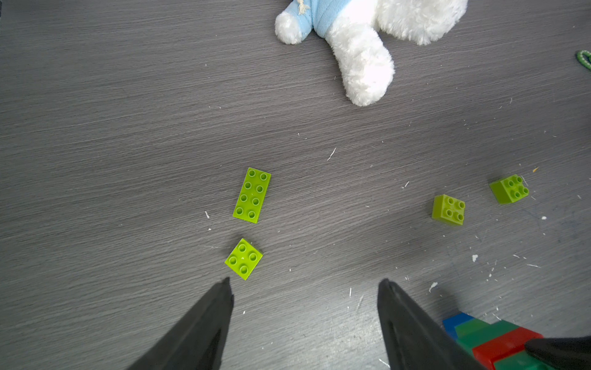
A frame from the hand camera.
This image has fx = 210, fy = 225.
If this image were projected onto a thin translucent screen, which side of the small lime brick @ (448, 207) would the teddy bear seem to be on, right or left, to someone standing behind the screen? Right.
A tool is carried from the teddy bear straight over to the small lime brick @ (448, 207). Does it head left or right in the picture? Right.
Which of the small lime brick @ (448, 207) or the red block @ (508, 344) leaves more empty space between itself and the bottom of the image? The small lime brick.
